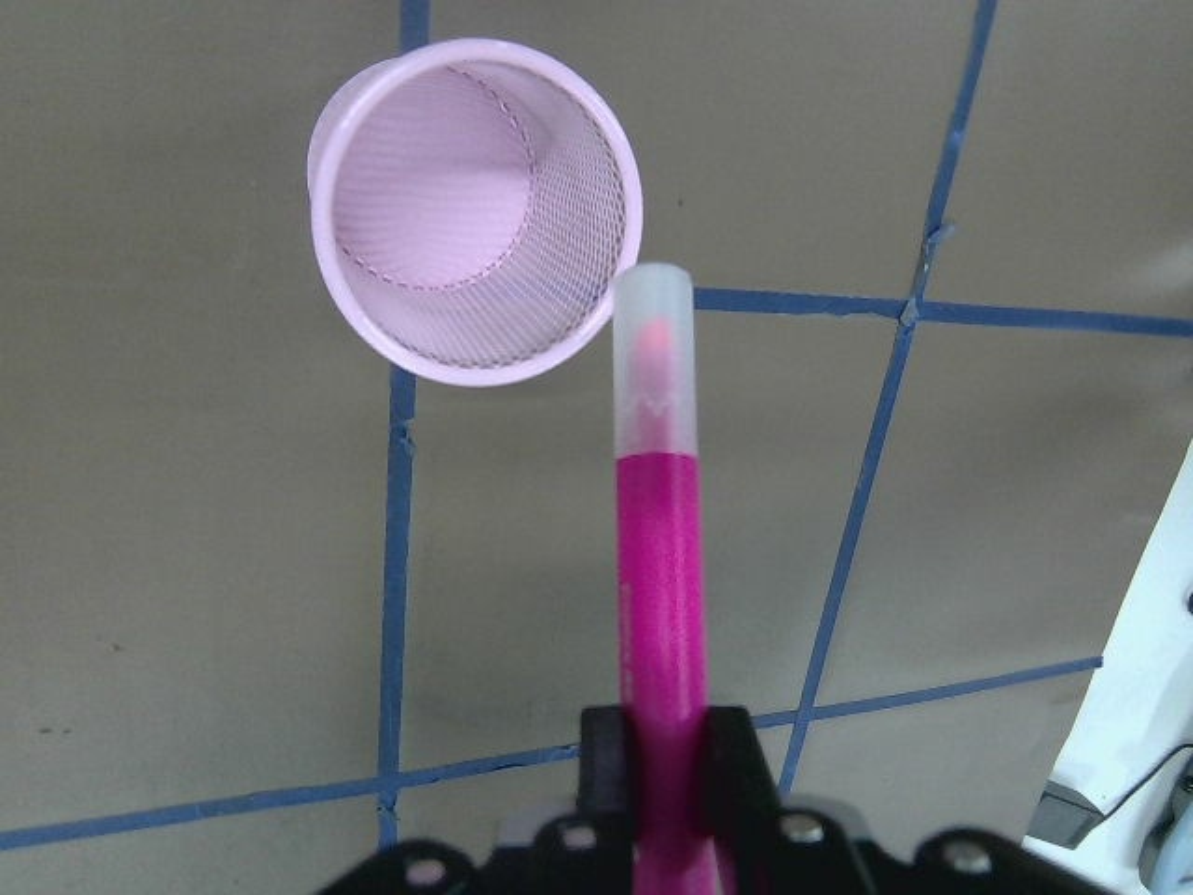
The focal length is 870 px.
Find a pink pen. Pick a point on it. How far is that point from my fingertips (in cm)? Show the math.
Where the fingertips would meet: at (664, 759), depth ≈ 16.0 cm
Pink pen: at (660, 578), depth ≈ 15.7 cm
Ahead = object depth − fingertip depth = 15.7 − 16.0 = -0.3 cm
Right of the fingertips ≈ -0.1 cm
Down from the fingertips ≈ -3.4 cm
Total distance = √(ahead² + right² + down²) = √((-0.3)² + (-0.1)² + (-3.4)²) = 3.4 cm
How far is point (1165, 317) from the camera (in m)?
0.48
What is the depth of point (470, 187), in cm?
31.6
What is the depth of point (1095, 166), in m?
0.42
